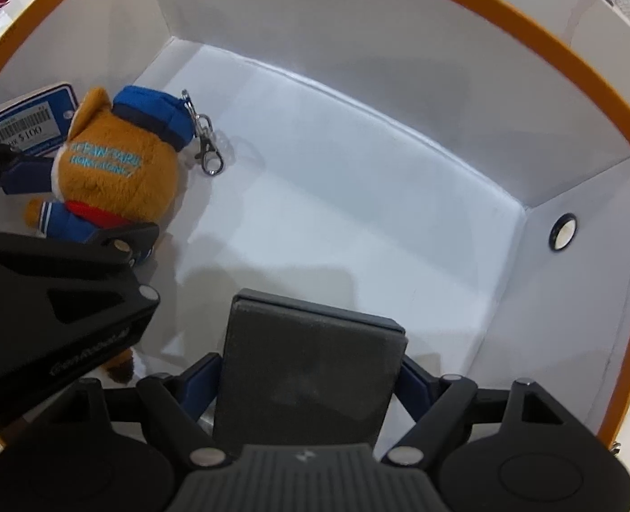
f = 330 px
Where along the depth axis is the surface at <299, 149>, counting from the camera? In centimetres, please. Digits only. 17.9
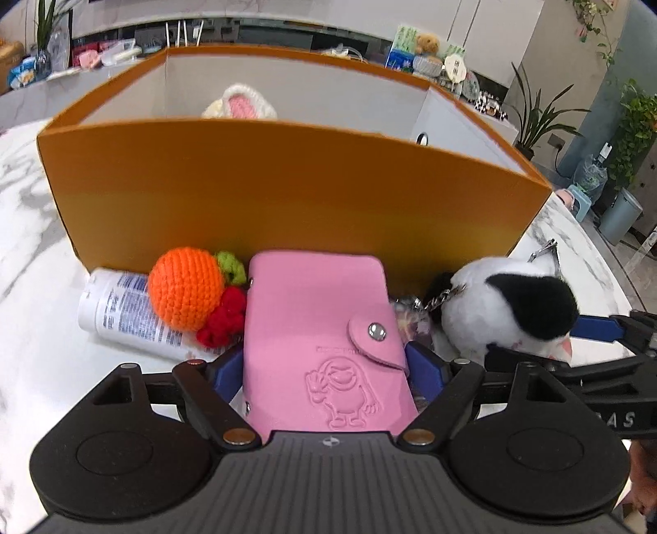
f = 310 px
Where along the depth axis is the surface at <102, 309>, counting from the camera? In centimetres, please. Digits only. 14.1
